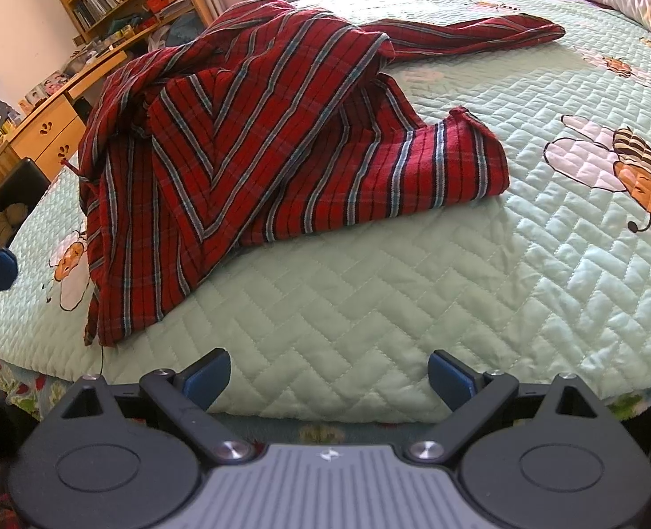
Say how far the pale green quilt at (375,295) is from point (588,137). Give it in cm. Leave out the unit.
25
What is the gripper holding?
The gripper isn't holding anything.
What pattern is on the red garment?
Plaid, with dark and white stripes
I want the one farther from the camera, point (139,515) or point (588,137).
point (588,137)
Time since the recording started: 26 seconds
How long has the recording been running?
26 seconds
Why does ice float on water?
Ice floats because it is less dense than liquid water.
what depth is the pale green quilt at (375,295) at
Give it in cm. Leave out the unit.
19
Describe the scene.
A rumpled plaid garment lies on a bed with a pale green quilt decorated with cartoon bees. Behind it on the left is a wooden desk with drawers and cluttered shelves. A dark gripper is visible along the bottom edge.
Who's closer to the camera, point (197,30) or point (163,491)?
point (163,491)
